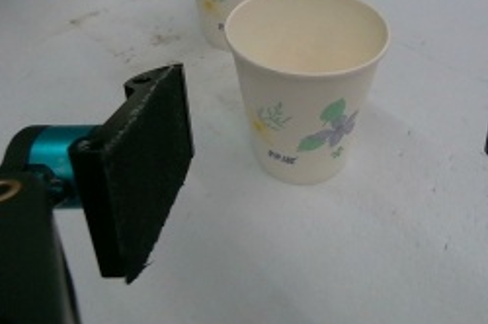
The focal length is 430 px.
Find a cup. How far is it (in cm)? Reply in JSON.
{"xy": [307, 36], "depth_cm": 22.3}
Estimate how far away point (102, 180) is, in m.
0.072
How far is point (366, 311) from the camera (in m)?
0.177
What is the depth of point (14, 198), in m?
0.065
